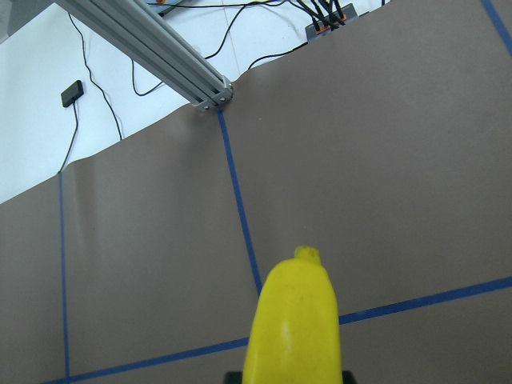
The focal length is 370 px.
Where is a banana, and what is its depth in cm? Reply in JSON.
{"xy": [294, 348], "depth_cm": 13.0}
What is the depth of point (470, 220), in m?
0.418
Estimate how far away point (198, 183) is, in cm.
60.5
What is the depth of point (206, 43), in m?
0.823
